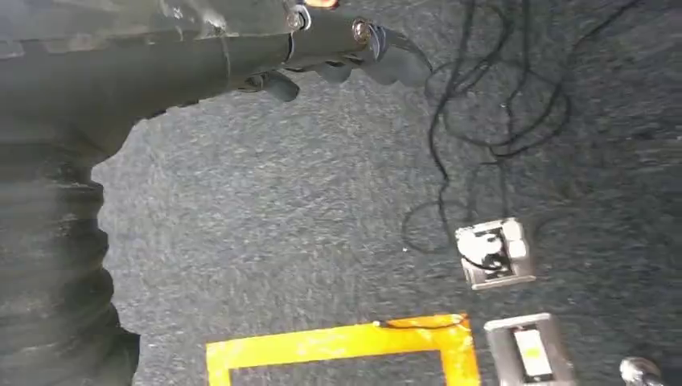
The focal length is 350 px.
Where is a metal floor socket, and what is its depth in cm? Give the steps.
Position in the image: (533, 363)
Edge pixels: (495, 362), (562, 345)
Size in the image = sqrt((562 - 495)^2 + (362 - 345)^2) = 69 px
Real size: about 11.0 cm
Depth = focal length * real size / size in the image = 350 * 11.0 / 69 = 55.8 cm
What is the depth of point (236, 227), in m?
0.822
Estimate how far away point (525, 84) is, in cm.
64.9
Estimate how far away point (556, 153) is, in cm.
60.7
